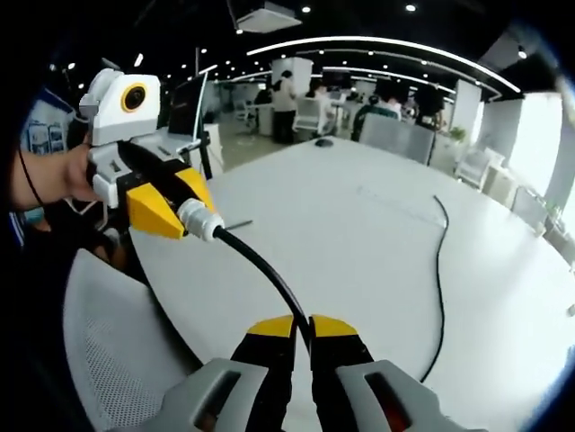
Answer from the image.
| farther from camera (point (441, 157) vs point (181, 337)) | Point (441, 157). |
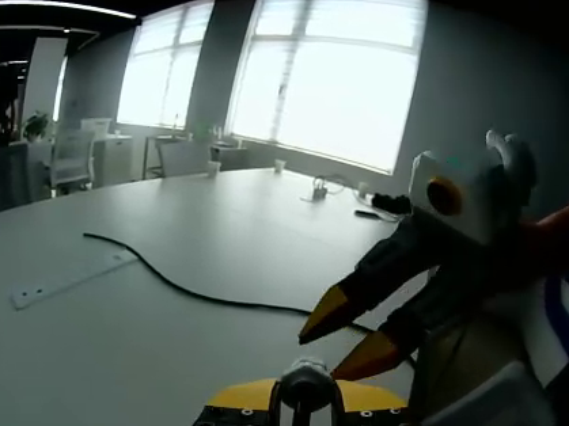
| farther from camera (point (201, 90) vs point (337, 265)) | Point (201, 90). |
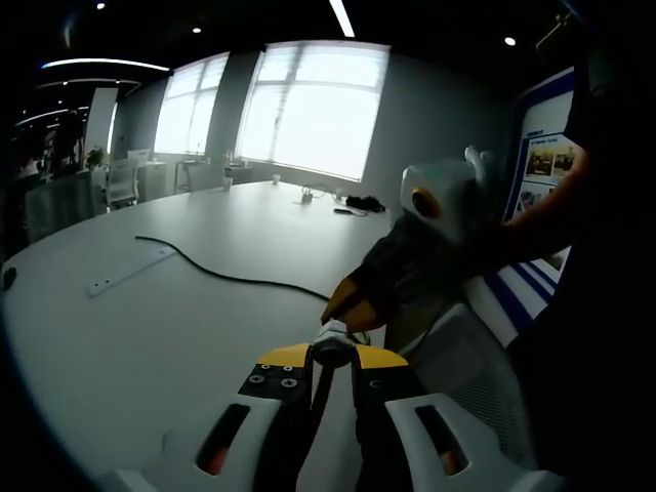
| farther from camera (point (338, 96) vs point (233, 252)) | Point (338, 96). |
